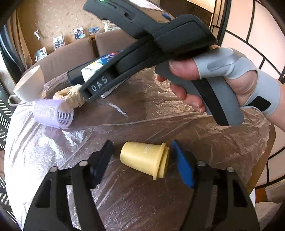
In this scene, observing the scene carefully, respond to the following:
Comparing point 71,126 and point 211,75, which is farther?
point 71,126

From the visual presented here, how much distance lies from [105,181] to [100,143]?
4.3 cm

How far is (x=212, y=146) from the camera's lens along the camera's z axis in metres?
0.107

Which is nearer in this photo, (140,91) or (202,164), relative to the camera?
(202,164)

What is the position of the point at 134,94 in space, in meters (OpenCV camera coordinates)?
(-0.009, -0.030, 0.157)

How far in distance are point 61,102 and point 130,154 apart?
0.101m

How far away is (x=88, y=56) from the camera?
0.915m

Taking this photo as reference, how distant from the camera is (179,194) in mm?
80

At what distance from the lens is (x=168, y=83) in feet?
0.564

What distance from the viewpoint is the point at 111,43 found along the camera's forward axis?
950mm

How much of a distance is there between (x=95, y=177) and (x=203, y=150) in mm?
112

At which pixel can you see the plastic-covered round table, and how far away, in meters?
(160, 110), 0.139 meters

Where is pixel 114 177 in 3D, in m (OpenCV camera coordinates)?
(-0.026, 0.060, 0.091)

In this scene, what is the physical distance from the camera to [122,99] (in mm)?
151

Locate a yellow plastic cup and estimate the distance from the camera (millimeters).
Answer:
(145, 163), 83 millimeters

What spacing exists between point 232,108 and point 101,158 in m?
0.125

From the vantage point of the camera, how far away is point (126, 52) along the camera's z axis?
6.5cm

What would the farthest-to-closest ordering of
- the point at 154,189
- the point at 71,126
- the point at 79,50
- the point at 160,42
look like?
the point at 79,50 → the point at 71,126 → the point at 154,189 → the point at 160,42

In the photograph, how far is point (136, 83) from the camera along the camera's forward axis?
0.566ft
